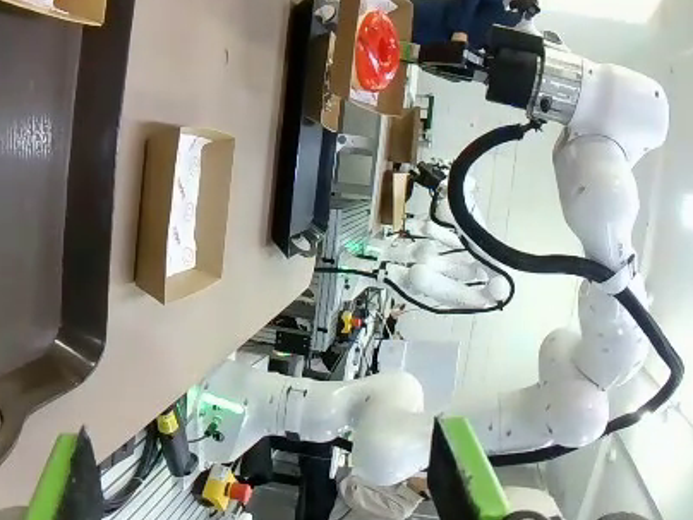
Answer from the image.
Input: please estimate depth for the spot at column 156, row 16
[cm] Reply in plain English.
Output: The spot at column 156, row 16 has a depth from the camera of 46.5 centimetres.
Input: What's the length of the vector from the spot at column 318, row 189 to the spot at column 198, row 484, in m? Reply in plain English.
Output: From the spot at column 318, row 189 to the spot at column 198, row 484 it is 0.624 metres.
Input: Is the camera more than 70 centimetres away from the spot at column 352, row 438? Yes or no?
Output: yes
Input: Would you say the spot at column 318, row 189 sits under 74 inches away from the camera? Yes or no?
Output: yes
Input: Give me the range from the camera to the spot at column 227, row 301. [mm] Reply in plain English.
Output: The spot at column 227, row 301 appears at a camera distance of 750 millimetres.
